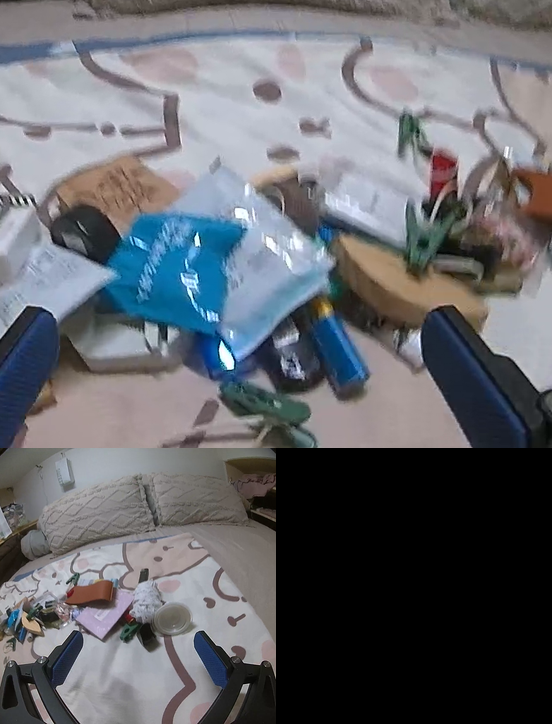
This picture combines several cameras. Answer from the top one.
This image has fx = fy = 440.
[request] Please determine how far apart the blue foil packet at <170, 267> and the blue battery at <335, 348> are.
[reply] ~9 cm
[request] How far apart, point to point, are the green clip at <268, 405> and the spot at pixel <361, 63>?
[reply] ~33 cm
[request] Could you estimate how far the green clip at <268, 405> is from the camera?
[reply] ~18 cm
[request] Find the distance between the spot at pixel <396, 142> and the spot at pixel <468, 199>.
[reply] ~10 cm
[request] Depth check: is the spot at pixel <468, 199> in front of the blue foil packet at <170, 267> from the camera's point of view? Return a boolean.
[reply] false
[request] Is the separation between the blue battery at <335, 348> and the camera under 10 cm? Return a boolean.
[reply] false
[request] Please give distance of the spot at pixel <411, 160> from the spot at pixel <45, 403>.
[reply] ~30 cm
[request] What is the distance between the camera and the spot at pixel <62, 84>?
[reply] ~36 cm
